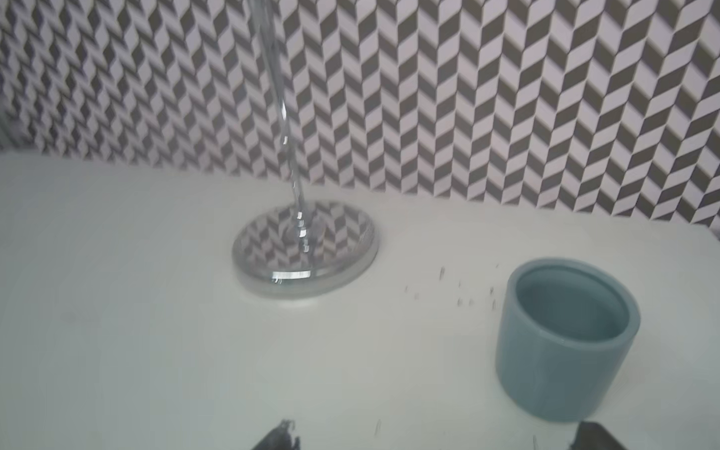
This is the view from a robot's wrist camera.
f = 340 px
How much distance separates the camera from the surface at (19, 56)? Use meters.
0.611 m
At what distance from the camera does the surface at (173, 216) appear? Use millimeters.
450 mm
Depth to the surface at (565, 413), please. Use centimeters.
17.9 cm
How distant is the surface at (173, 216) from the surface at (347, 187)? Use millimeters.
224 mm
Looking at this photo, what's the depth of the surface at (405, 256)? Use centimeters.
33.9 cm
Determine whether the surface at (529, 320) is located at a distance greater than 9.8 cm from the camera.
Yes
